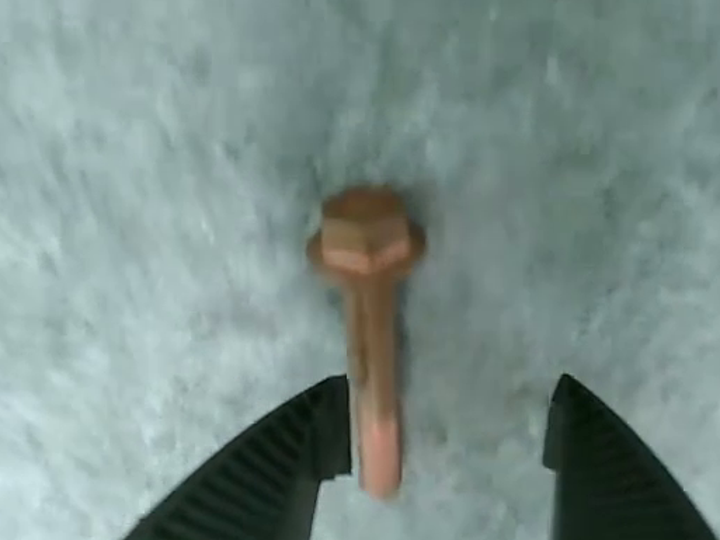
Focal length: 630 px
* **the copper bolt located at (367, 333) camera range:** 12.2 cm
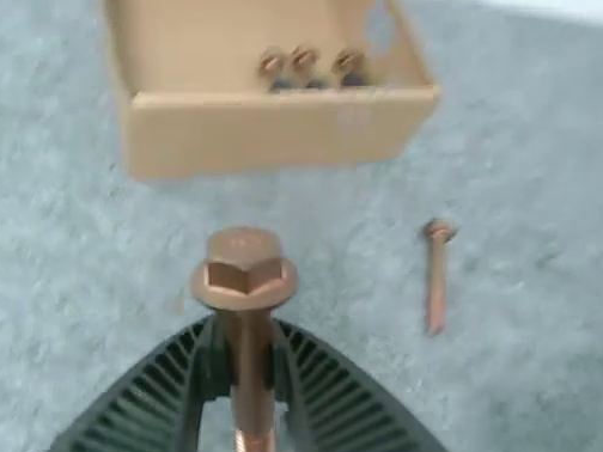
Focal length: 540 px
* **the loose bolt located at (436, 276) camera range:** 35.4 cm
